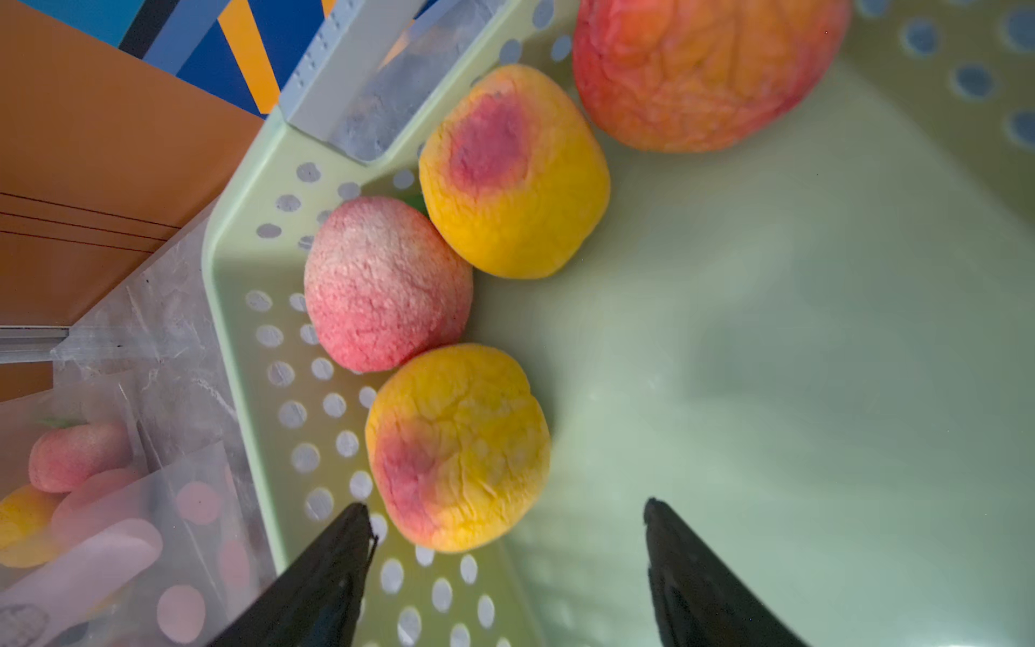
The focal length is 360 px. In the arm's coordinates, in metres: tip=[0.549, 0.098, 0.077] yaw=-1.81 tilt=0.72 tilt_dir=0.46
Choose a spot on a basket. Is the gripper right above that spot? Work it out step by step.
Basket: at (774, 351)
Going straight down, the gripper lands at: (578, 462)
Gap right in the picture ≈ 0.065 m
Gap up in the picture ≈ 0.043 m
Picture right, in the arm's axes = (cos(yaw), sin(yaw)) = (cos(-1.81), sin(-1.81)) = (-0.237, -0.972)
Picture up, in the arm's axes = (-sin(yaw), cos(yaw)) = (0.972, -0.237)
Move = gap right × picture right + gap up × picture up = 0.065 × (-0.237, -0.972) + 0.043 × (0.972, -0.237) = (0.026, -0.073) m
Target = tip + move = (0.549, 0.098) + (0.026, -0.073) = (0.575, 0.025) m
Length of the move = √(0.026² + (-0.073)²) = 0.077 m
Lined up (within 0.02 m)? 0.077 ≥ 0.02, so no
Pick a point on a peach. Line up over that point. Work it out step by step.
Peach: at (688, 70)
Going straight down, the gripper lands at: (578, 462)
Gap right in the picture ≈ 0.044 m
Gap up in the picture ≈ 0.107 m
Picture right, in the arm's axes = (cos(yaw), sin(yaw)) = (cos(-1.81), sin(-1.81)) = (-0.237, -0.972)
Picture up, in the arm's axes = (-sin(yaw), cos(yaw)) = (0.972, -0.237)
Move = gap right × picture right + gap up × picture up = 0.044 × (-0.237, -0.972) + 0.107 × (0.972, -0.237) = (0.094, -0.068) m
Target = tip + move = (0.549, 0.098) + (0.094, -0.068) = (0.643, 0.030) m
Length of the move = √(0.094² + (-0.068)²) = 0.116 m
Lined up before moving (within 0.02 m)? 0.116 ≥ 0.02, so no
